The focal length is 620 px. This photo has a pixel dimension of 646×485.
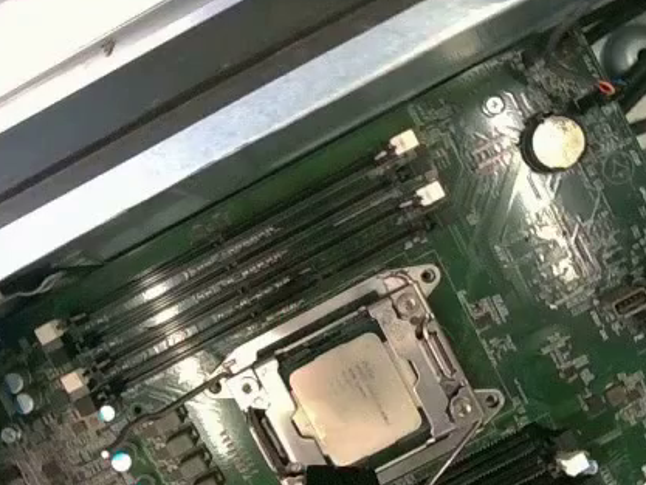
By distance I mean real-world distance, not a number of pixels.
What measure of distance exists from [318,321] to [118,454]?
9.4 cm

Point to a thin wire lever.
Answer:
(434, 478)

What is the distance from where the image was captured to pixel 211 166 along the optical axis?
9.2 centimetres

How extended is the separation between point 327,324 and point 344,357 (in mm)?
14

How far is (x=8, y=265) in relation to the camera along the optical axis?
0.090m

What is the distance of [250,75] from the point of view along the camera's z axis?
90 mm

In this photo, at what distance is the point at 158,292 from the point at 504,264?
13.7 centimetres

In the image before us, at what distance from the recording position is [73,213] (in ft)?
0.295

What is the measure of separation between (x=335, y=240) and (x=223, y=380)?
7.1 cm

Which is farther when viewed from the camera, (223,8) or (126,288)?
(126,288)

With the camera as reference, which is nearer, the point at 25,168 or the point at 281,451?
the point at 25,168

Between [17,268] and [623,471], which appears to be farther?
[623,471]

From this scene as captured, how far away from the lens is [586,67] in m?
0.243

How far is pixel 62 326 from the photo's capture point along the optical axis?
225 millimetres

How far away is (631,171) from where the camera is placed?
246mm

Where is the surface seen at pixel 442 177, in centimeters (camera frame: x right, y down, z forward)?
(4.6, -2.5, 24.3)

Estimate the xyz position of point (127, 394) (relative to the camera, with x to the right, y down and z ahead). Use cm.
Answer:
(-7.8, 6.1, 24.1)

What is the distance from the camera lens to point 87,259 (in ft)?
0.773
